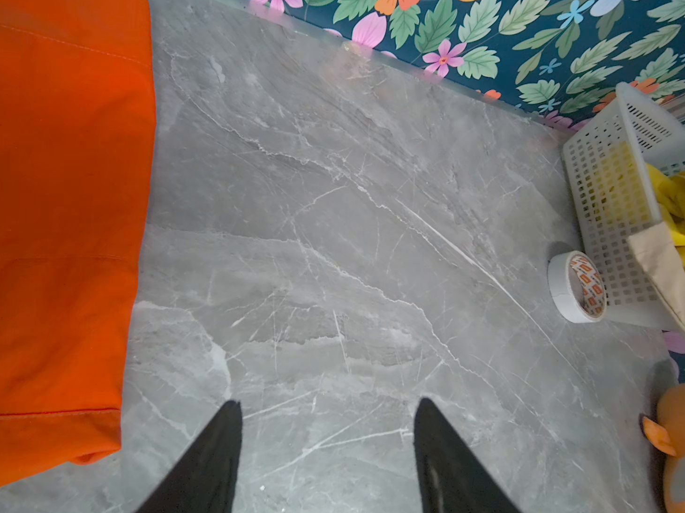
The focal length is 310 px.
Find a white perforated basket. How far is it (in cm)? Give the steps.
Position in the image: (631, 136)
Edge pixels: (606, 291), (646, 96)
Span in the image = sqrt((646 - 606)^2 + (291 - 96)^2) = 199 px
True span: about 29.7 cm
Distance from the camera = focal length * true span / span in the image = 310 * 29.7 / 199 = 46.3 cm
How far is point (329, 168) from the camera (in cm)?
31.6
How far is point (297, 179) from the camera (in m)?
0.296
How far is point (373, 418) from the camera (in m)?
0.267
